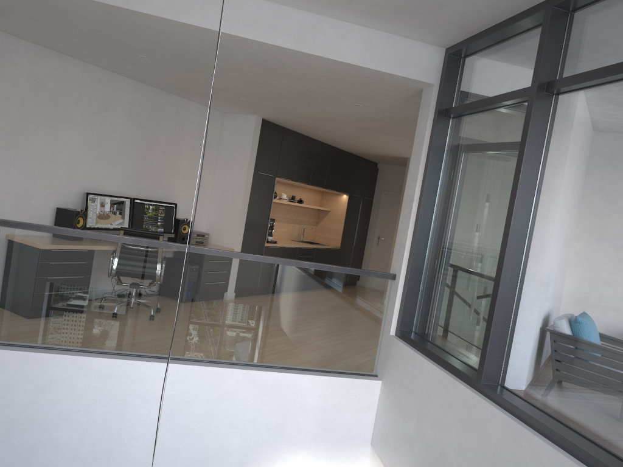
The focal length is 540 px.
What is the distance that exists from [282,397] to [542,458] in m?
2.18

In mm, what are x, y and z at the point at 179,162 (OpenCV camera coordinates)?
(-1812, -983, 7422)

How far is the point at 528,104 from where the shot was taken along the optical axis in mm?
3241

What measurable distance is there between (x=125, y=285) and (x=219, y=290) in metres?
0.70

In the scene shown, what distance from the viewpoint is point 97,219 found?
20.4 ft

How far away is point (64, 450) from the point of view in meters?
3.94

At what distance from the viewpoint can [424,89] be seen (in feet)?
15.0

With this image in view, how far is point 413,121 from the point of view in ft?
20.4

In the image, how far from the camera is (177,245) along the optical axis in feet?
13.4

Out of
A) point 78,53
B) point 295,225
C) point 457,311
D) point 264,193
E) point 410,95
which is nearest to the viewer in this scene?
point 457,311

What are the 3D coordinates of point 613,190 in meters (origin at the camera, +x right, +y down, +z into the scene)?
(1.50, -0.21, 2.68)

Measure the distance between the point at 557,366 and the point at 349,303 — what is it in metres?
1.92

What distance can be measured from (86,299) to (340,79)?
2782 millimetres

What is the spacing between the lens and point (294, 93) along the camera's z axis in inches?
225

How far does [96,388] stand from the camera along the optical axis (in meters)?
3.96

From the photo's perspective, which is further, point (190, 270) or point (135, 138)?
point (135, 138)

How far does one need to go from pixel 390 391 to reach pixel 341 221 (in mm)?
6572

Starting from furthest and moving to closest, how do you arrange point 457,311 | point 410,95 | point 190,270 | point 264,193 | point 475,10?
point 264,193 > point 410,95 > point 190,270 > point 457,311 > point 475,10

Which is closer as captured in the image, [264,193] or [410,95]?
[410,95]

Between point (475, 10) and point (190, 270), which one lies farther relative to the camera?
point (190, 270)

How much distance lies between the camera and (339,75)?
466 centimetres

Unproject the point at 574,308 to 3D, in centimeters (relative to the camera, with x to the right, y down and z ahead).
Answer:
(137, 39, 282)

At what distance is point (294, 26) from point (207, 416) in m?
3.07
